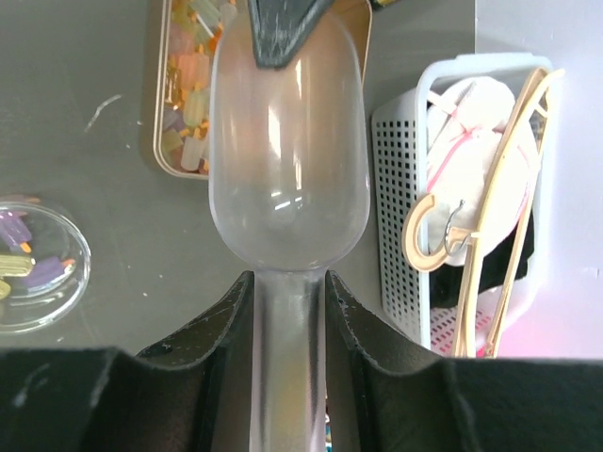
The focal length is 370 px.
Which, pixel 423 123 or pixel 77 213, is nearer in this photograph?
pixel 77 213

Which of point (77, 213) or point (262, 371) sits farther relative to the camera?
point (77, 213)

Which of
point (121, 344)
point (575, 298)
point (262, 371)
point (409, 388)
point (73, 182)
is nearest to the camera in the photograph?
point (409, 388)

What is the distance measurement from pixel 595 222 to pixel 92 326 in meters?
0.583

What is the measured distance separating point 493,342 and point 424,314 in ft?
0.495

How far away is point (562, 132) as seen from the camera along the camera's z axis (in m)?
0.471

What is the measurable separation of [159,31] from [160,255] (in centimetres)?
18.8

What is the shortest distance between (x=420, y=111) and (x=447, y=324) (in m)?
0.302

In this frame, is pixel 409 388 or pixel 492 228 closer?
pixel 409 388

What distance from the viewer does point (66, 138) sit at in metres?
0.275

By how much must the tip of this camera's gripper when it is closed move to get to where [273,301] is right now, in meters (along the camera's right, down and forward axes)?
(-0.006, 0.005, -0.023)

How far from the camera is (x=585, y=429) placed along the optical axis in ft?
0.100

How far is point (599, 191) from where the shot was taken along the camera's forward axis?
455 millimetres

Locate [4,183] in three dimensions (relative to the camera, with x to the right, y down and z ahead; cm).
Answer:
(-21.1, -3.3, 25.9)

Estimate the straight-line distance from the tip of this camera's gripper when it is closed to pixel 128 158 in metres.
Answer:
0.221

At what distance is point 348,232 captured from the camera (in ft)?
0.462

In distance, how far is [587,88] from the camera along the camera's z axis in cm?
43.8

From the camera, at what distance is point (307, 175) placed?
5.49 inches

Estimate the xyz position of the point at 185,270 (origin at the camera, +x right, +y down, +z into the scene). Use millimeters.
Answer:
(-109, 39, 347)

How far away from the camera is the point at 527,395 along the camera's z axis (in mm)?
32

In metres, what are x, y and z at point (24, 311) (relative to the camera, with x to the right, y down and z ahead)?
(-0.212, 0.063, 0.280)

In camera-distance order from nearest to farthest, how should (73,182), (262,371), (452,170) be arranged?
(262,371)
(73,182)
(452,170)

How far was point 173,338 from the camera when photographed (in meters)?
0.083

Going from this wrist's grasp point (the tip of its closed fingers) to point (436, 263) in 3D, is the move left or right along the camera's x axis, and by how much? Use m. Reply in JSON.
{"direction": "right", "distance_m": 0.141}

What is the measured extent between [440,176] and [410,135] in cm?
6.0

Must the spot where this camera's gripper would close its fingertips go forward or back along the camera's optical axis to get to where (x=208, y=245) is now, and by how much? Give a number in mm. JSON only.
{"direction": "forward", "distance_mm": 206}

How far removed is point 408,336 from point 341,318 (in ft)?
1.294
